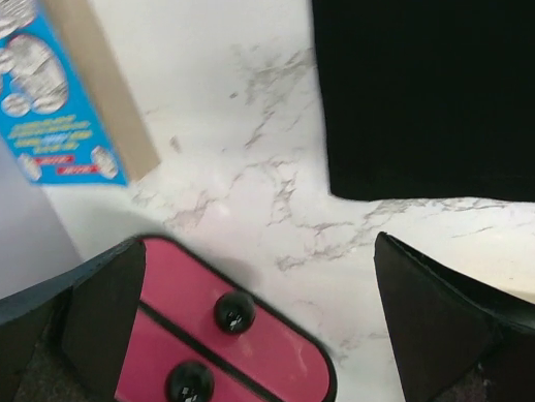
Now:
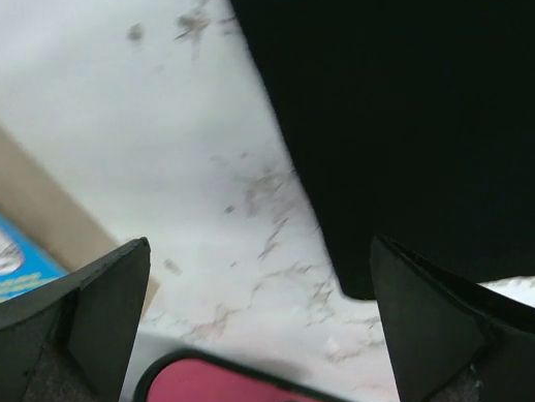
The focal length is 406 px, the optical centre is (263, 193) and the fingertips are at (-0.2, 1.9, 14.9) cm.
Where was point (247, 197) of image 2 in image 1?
[248, 86]
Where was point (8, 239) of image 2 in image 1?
[62, 76]
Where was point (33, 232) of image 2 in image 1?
[82, 74]
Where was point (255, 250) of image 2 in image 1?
[243, 138]
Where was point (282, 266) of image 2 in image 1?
[261, 157]
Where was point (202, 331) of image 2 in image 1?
[183, 217]
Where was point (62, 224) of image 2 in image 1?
[103, 72]
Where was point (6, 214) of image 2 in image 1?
[69, 52]
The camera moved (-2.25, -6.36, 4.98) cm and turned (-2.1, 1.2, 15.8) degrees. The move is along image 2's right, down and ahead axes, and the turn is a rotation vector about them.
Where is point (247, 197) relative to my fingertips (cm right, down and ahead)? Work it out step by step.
In image 1: (248, 86)
Lens distortion: small
Corrected for the turn = (248, 86) rotated by (2.1, -1.2, -15.8) degrees = (208, 79)
Shift in y = 79 - 197 = -118 px
Pixels from centre = 79 - 193 = -114 px
Depth = (focal length · move down - pixels from centre · move ahead) / shift = (406 · (-6.36) - (-114) · 4.98) / (-118) = (-2582.16 - (-567.72)) / (-118) = -2014.44 / (-118) = 17.1 cm
Right of the camera = (x - centre x) · depth / focal length = (247 - 263) · 17.1 / 406 = -0.7 cm
Down from the camera = (y - centre y) · depth / focal length = (197 - 193) · 17.1 / 406 = 0.2 cm
From the fingertips = (right, down, depth) - fingertips = (-0.7, 0.2, 17.1) - (-0.2, 1.9, 14.9) = (-0.5, -1.7, 2.2) cm
Between the fingers? no
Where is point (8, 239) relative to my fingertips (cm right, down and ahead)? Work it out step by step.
In image 1: (62, 76)
Lens distortion: small
Corrected for the turn = (62, 76) rotated by (2.1, -1.2, -15.8) degrees = (23, 120)
Shift in y = 120 - 239 = -119 px
Pixels from centre = 120 - 193 = -73 px
Depth = (focal length · move down - pixels from centre · move ahead) / shift = (406 · (-6.36) - (-73) · 4.98) / (-119) = (-2582.16 - (-363.54)) / (-119) = -2218.62 / (-119) = 18.6 cm
Right of the camera ≈ -11.8 cm
Down from the camera ≈ 2.1 cm
From the fingertips = (right, down, depth) - fingertips = (-11.8, 2.1, 18.6) - (-0.2, 1.9, 14.9) = (-11.6, 0.2, 3.7) cm
Between the fingers? no
